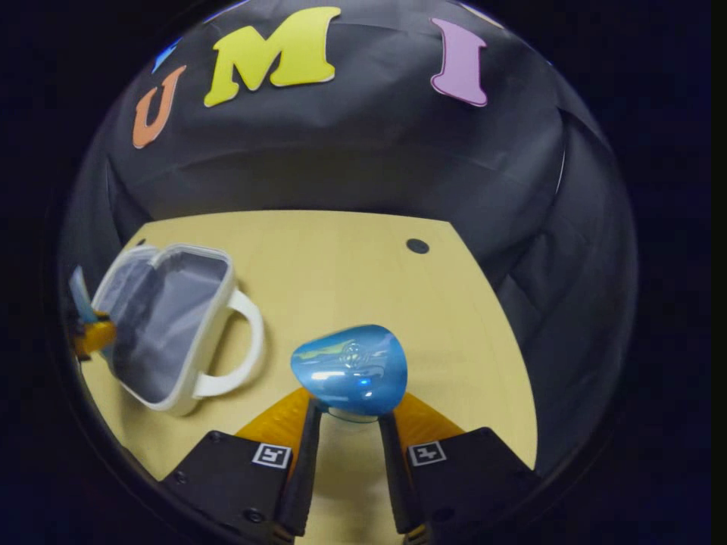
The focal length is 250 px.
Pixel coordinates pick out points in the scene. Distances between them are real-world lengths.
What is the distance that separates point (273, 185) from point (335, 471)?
0.711 metres

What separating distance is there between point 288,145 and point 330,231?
283 mm

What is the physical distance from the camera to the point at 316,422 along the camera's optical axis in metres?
0.094

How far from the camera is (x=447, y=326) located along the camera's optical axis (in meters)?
0.394

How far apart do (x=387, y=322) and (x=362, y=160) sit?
0.461m

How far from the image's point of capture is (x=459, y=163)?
23.30 inches

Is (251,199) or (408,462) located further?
(251,199)

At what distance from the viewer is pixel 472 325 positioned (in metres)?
0.404

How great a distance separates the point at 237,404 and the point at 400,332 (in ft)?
0.885

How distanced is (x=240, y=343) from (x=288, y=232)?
0.331m

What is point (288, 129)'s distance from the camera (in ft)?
1.667

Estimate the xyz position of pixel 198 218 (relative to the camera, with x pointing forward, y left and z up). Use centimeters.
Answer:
(60.0, 47.8, 19.6)

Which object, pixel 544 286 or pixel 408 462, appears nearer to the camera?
pixel 408 462

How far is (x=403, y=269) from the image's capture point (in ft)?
1.630

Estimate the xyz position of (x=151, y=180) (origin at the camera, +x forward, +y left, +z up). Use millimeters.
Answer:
(470, 597, 329)

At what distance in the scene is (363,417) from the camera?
10.4 centimetres

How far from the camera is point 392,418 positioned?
9.7 cm

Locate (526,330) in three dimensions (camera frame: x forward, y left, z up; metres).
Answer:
(0.874, -0.708, -0.256)

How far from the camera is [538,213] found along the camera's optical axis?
721 mm

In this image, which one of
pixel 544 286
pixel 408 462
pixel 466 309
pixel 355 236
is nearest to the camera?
pixel 408 462

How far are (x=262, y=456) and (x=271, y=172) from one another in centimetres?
68.6

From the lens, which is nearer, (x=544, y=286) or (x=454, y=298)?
(x=454, y=298)

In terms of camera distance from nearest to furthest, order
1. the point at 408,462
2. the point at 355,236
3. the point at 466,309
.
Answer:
the point at 408,462, the point at 466,309, the point at 355,236
